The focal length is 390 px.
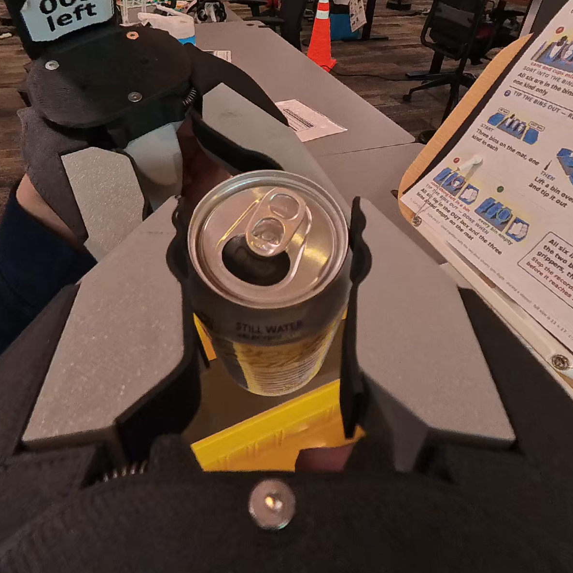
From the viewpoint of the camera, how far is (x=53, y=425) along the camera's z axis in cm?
6.4

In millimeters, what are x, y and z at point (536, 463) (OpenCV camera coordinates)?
(37, 25, 64)

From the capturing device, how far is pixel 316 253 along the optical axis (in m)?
0.127

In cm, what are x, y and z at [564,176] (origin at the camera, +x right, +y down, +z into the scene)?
(24.8, -10.3, 35.1)

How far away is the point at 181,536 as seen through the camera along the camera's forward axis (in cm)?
5.1

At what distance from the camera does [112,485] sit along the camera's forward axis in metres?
0.054

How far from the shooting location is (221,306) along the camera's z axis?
120mm

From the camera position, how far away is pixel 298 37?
1990mm

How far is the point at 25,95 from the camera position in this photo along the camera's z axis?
0.154 meters

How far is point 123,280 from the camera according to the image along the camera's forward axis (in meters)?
0.091

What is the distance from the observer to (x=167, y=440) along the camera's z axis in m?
0.063

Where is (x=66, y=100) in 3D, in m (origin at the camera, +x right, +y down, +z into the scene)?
(-0.094, -0.080, 0.151)
